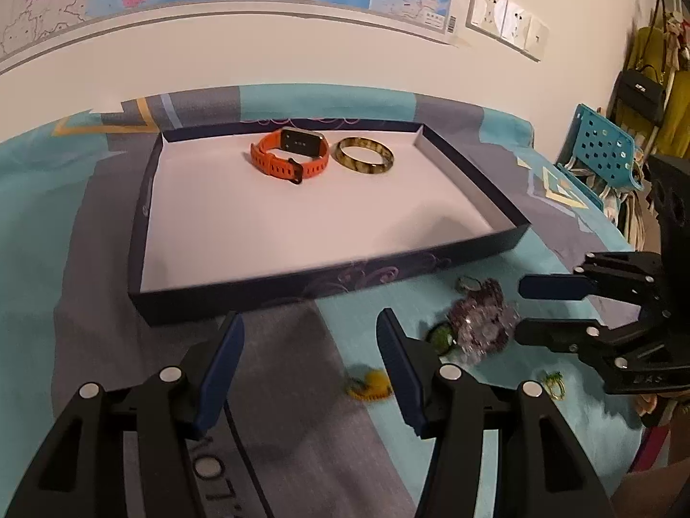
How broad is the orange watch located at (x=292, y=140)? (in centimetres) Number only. 7.1
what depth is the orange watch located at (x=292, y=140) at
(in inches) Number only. 10.9
